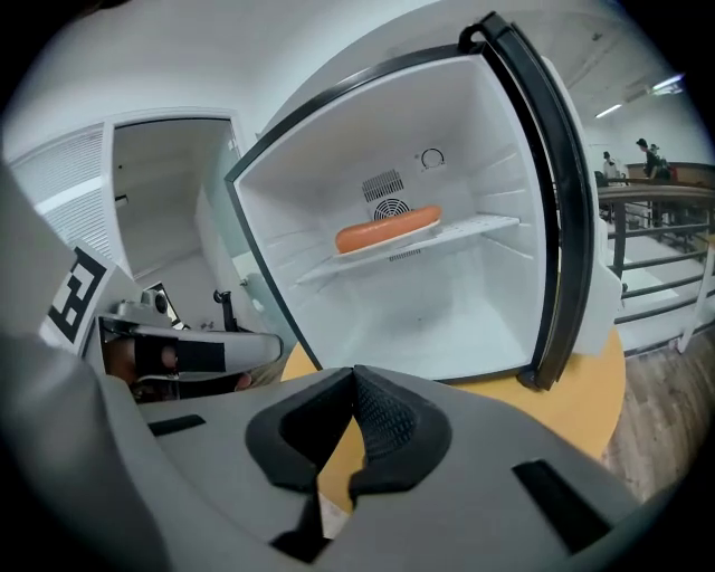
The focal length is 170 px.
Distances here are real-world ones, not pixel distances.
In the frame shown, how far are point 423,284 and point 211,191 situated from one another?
7.151 feet

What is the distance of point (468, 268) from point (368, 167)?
12.70 inches

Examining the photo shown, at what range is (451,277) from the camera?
0.364 metres

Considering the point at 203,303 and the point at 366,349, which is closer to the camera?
the point at 366,349

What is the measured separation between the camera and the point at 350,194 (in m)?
0.370

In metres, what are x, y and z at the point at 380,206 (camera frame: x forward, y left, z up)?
(0.355, -0.053, 0.172)

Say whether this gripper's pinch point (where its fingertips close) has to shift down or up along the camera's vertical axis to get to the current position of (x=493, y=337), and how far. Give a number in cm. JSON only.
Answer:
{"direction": "down", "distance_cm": 4.6}

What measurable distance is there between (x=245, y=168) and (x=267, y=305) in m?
1.692

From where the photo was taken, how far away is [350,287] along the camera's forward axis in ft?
1.516

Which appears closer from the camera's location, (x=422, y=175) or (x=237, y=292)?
(x=422, y=175)

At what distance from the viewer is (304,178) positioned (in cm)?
30.2

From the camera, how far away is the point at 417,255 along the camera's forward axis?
375 millimetres

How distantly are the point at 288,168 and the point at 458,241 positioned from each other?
0.364 m

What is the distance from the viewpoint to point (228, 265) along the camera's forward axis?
170.9cm

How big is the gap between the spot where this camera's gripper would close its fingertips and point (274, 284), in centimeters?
21.7

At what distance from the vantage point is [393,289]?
423 mm

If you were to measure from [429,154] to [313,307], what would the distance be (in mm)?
396

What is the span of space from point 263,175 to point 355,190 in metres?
0.206

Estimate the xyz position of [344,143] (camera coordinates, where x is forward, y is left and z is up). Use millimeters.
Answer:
(227, 19, 225)

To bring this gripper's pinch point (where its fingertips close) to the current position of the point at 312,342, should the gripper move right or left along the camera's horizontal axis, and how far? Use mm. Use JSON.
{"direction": "left", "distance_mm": 79}

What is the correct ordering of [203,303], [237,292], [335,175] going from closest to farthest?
1. [335,175]
2. [237,292]
3. [203,303]

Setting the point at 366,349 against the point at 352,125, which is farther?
the point at 366,349

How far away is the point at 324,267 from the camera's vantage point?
31.0 cm

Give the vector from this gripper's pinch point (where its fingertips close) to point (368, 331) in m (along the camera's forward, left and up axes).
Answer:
(0.321, -0.037, -0.073)

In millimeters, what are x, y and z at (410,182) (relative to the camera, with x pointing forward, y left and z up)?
(319, -115, 213)

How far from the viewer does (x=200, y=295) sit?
7.158ft

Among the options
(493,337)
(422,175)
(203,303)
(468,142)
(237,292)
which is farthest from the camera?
(203,303)
